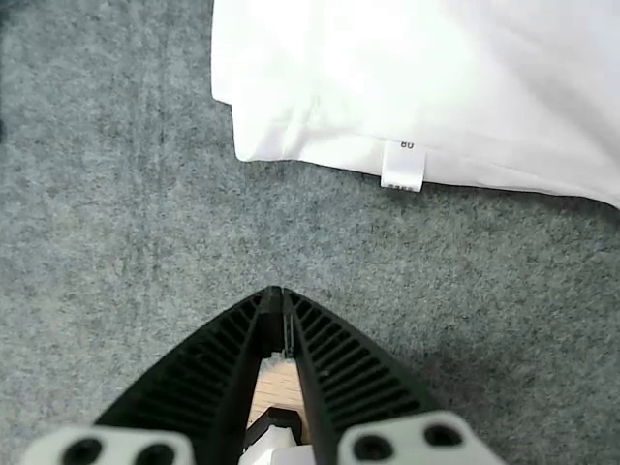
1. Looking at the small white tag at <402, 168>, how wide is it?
16 mm.
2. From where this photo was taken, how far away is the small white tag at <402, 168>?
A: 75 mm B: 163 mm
B: 163 mm
